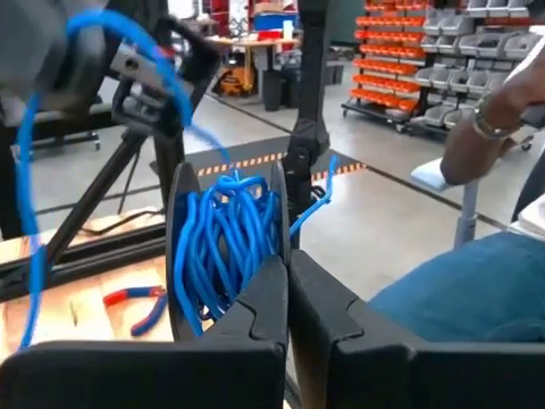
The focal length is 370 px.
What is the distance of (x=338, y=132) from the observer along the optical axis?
143.72 inches

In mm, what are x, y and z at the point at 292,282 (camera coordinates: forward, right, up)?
(86, 4, -18)

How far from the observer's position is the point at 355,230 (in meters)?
2.117

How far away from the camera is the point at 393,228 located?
6.997 feet

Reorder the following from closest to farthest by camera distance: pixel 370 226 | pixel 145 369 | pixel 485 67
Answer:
1. pixel 145 369
2. pixel 370 226
3. pixel 485 67

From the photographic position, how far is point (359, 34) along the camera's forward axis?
3.739 metres

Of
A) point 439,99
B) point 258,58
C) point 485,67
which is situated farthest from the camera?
point 258,58

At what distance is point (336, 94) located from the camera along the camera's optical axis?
483.1 cm

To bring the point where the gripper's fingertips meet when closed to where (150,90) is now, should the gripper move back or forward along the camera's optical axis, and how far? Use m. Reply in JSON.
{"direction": "forward", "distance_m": 0.070}

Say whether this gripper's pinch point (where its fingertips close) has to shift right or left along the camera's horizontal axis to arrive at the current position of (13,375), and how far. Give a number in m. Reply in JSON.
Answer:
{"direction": "left", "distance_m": 0.028}

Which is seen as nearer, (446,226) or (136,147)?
(136,147)

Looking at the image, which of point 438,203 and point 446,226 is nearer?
point 446,226

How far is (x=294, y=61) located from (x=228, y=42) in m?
0.855

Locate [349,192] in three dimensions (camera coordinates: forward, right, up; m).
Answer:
(2.527, 0.512, 0.080)

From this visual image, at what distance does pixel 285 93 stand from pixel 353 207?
2.325m

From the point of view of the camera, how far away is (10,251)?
597 millimetres

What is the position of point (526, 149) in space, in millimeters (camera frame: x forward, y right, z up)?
(3196, 2121, 462)

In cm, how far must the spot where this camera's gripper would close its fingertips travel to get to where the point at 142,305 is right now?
44.7

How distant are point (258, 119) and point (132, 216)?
11.089 ft

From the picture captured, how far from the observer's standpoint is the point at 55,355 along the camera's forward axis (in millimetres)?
33

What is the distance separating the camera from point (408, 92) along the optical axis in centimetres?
355.3

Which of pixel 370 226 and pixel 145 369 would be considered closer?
pixel 145 369

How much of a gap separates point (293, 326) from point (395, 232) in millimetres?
2123

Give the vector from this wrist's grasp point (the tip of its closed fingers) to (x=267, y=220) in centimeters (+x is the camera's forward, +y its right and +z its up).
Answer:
(0.9, -0.5, 1.5)

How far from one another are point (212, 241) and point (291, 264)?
35mm

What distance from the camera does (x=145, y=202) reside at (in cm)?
241.4

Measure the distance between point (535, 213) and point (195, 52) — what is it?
2.643 ft
